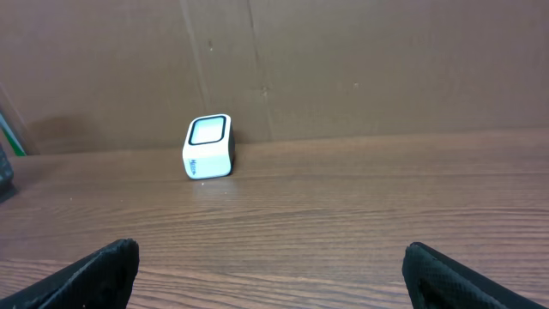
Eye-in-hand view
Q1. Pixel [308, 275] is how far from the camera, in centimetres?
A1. 30.2 cm from the camera.

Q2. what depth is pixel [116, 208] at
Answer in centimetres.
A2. The depth is 49.1 cm.

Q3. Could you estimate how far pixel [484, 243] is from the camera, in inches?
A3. 11.9 in from the camera.

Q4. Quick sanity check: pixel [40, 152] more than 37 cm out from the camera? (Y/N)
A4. Y

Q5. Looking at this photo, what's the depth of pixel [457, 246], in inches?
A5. Depth: 12.0 in.

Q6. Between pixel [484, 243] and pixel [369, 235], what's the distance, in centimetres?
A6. It's about 12.0 cm.

